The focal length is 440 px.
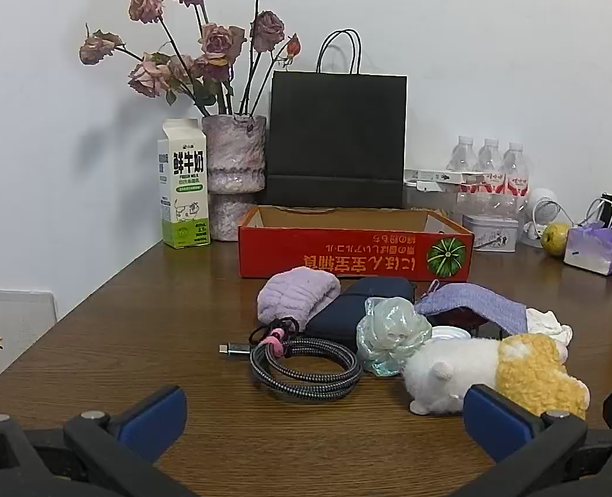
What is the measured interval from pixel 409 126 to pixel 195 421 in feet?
2.561

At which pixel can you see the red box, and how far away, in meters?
(353, 245), 0.581 meters

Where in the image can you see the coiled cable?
(307, 368)

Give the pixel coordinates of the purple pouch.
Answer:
[295,291]

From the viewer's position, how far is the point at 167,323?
44.1 cm

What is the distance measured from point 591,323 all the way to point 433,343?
0.298m

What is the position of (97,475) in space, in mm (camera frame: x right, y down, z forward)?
(-43, 45, 71)

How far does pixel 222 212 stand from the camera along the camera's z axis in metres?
0.818

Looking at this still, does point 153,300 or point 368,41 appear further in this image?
point 368,41

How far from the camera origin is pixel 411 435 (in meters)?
0.264

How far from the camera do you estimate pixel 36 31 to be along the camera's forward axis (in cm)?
82.1

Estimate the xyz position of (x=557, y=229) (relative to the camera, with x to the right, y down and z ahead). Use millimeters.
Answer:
(498, -47, 761)

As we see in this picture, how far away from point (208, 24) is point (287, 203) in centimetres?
35.9

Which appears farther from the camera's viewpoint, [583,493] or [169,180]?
[169,180]

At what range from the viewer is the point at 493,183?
0.862m

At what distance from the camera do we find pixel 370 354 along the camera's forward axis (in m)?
0.335

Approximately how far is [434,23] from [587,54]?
0.410 meters

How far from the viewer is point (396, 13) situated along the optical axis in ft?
2.728

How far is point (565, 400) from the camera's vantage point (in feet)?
0.700

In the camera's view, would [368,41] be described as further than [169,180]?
Yes
